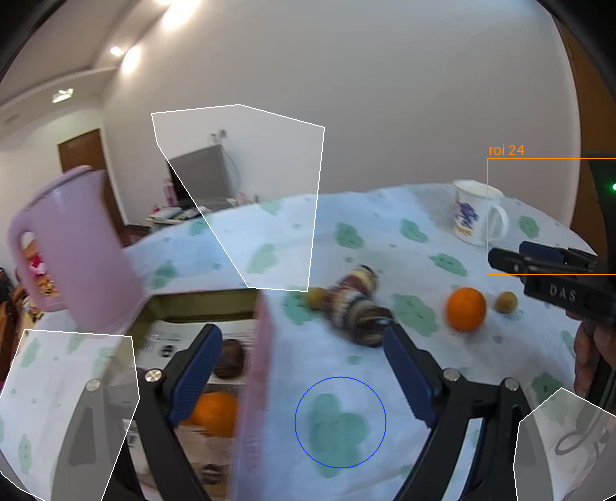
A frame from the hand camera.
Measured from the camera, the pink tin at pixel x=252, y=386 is 145 millimetres away.
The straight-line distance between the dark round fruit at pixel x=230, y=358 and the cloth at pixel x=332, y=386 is 87 millimetres.
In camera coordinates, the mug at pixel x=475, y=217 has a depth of 306 millimetres.
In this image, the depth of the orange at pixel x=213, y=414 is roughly 130 millimetres.
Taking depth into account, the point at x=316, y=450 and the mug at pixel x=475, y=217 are 389 millimetres apart.
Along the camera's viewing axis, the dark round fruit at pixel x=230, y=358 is 178 millimetres out.
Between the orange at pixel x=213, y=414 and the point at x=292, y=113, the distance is 1540 millimetres.
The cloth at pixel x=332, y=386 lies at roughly 175 millimetres from the camera.
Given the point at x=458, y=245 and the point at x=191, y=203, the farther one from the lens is the point at x=191, y=203.
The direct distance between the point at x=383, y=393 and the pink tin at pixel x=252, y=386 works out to 103 millimetres.
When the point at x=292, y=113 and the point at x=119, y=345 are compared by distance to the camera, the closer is the point at x=119, y=345.
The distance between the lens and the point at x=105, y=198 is 2846 millimetres.
